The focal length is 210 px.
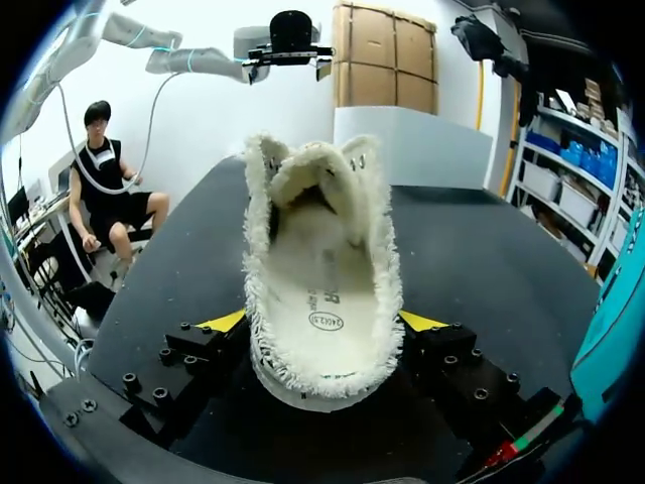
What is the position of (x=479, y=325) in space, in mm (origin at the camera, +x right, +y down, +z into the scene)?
(116, 64, 116)

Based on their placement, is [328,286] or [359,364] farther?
[328,286]

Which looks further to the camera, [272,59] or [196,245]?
[272,59]

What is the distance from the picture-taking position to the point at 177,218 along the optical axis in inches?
9.65

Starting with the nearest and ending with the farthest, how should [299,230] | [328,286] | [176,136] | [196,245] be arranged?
[328,286] → [299,230] → [196,245] → [176,136]

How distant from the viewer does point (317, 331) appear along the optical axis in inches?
3.64

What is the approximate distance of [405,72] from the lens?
3.586 feet

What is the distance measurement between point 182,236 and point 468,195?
0.49m

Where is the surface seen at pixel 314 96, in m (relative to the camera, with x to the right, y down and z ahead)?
(-0.048, -0.984, 1.236)

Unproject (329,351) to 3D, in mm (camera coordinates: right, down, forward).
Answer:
(3, 48, 82)

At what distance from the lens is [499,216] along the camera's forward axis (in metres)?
0.29

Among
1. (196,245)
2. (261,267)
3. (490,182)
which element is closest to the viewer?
(261,267)

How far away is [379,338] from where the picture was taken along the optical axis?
0.243ft

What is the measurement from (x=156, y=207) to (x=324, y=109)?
4.252ft

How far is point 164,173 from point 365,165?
181.5cm

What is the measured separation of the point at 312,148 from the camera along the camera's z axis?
0.12 metres

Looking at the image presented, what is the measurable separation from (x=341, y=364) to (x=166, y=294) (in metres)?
0.15

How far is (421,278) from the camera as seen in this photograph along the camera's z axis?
0.532 feet

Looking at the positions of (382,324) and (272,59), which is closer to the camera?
(382,324)

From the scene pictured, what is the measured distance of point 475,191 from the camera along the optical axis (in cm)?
39.5

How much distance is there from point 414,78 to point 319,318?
1.73 metres

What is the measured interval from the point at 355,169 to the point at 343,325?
9.5cm

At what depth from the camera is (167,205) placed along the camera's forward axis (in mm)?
1114
